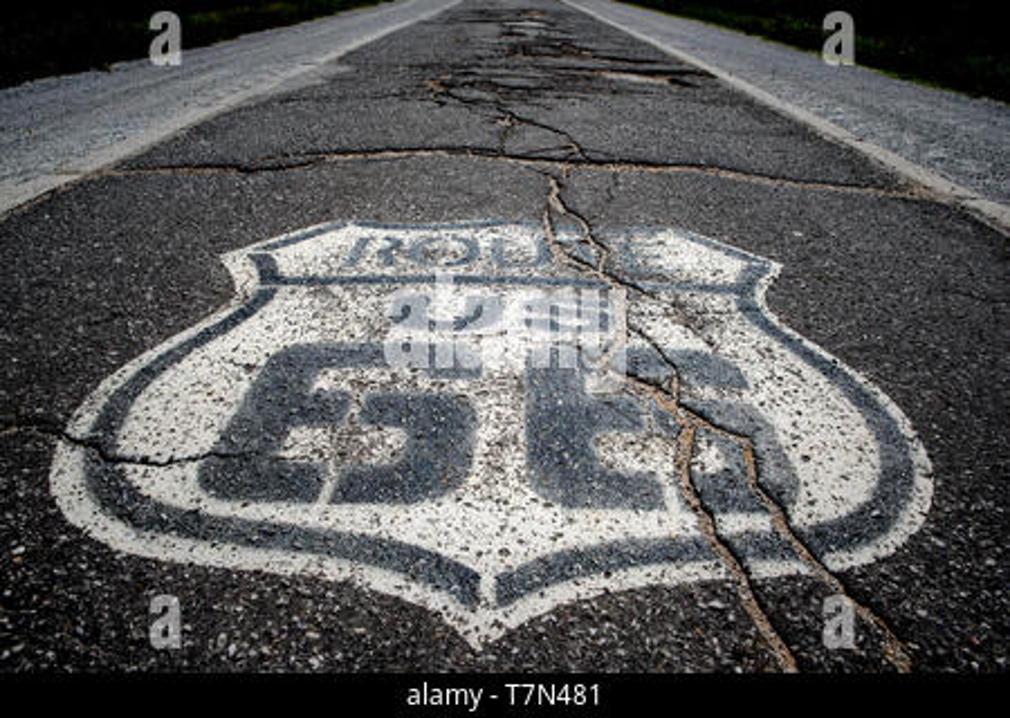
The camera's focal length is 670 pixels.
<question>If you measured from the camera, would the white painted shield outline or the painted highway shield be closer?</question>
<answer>the white painted shield outline</answer>
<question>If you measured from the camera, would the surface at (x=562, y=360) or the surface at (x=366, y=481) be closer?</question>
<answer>the surface at (x=366, y=481)</answer>
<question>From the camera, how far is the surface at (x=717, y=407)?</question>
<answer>107.4 centimeters</answer>
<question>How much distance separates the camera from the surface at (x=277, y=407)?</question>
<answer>105.2 centimeters</answer>
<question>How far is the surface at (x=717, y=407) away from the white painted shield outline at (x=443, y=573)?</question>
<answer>52.4 centimeters</answer>
